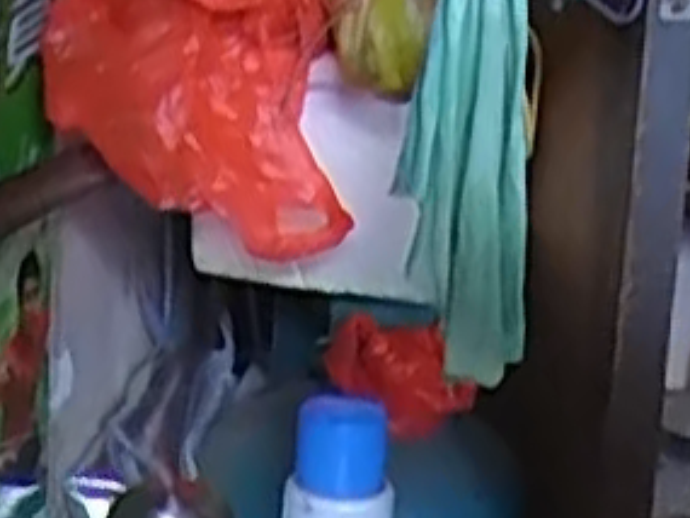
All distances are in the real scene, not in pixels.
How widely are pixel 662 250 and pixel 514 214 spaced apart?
215mm

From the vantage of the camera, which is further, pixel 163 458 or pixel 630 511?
pixel 163 458

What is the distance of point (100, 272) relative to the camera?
151.1 cm

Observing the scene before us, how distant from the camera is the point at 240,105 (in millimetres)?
1154

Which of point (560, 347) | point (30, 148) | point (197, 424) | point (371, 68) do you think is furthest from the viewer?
point (197, 424)

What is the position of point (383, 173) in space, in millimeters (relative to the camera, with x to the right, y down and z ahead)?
(34, -75, 1209)

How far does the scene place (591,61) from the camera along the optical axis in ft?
4.094

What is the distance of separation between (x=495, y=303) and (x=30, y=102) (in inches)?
18.26

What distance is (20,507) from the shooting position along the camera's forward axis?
136.4cm

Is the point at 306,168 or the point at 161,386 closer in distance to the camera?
the point at 306,168

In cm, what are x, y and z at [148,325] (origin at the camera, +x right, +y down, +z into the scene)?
(-23.0, 7.8, 162.9)

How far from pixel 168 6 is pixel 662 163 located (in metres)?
0.450

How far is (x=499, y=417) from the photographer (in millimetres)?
1328

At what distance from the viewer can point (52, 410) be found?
1344 mm

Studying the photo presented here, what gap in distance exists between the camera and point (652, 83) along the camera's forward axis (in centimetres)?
111.6

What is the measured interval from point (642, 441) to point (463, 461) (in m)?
0.209

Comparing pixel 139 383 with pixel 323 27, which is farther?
pixel 139 383

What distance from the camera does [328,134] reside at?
1167mm

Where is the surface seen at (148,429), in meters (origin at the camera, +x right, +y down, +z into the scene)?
(-0.207, 0.180, 1.465)

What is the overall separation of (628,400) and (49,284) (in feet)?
1.788

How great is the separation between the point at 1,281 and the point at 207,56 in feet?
0.852

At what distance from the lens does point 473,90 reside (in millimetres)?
975

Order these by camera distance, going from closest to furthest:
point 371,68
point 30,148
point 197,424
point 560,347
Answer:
point 371,68 → point 30,148 → point 560,347 → point 197,424
